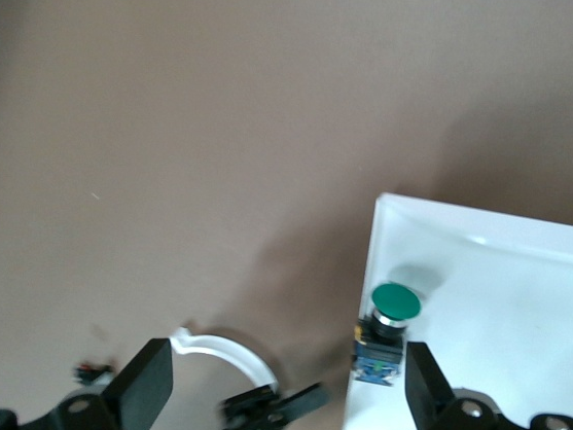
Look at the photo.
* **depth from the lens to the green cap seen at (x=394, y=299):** 30.0 cm.
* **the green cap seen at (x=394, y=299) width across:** 3.4 cm.
